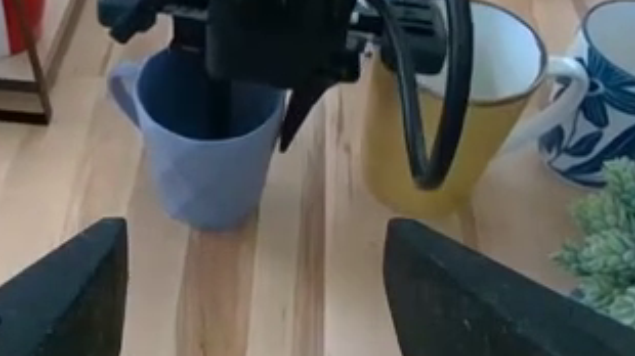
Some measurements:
Input: Between the surface at (226,312) and the blue-grey mug seen at (205,160), what's the distance?
[a] 15 cm
[b] 10 cm
Output: b
Input: Between the surface at (461,318) and the surface at (613,273), what's the distance?
[a] 54 cm
[b] 27 cm
[c] 107 cm
Output: b
Input: Between the surface at (300,109) and the surface at (369,140), what's the distance?
[a] 8 cm
[b] 2 cm
[c] 3 cm
[d] 5 cm
Output: a
Input: Between the surface at (189,295) and the surface at (252,338), what's the distance?
[a] 5 cm
[b] 3 cm
[c] 8 cm
[d] 2 cm
Output: a
Input: Quick sanity check: the blue-grey mug seen at (205,160) more than 80 cm out from the camera?
[a] Yes
[b] No
Output: b
Input: Which is closer to the camera if you compare the surface at (613,273) and the surface at (226,312)?
[a] the surface at (226,312)
[b] the surface at (613,273)
Output: b
Input: I'd like to know which is nearer the camera: the surface at (461,318) or the surface at (369,140).
[a] the surface at (369,140)
[b] the surface at (461,318)
Output: b
